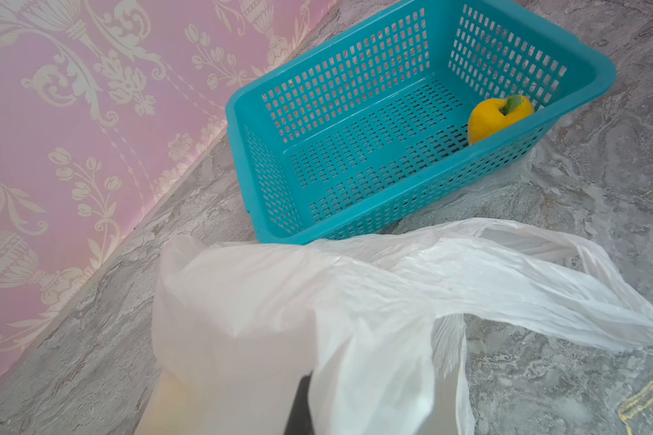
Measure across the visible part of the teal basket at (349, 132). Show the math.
True span: about 35.9 cm
Opposite edges: (242, 194), (559, 27)
Span in the image = sqrt((559 - 242)^2 + (194 - 27)^2) = 358 px
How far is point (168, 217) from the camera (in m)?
0.491
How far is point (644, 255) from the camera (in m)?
0.276
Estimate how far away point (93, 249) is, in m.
0.489
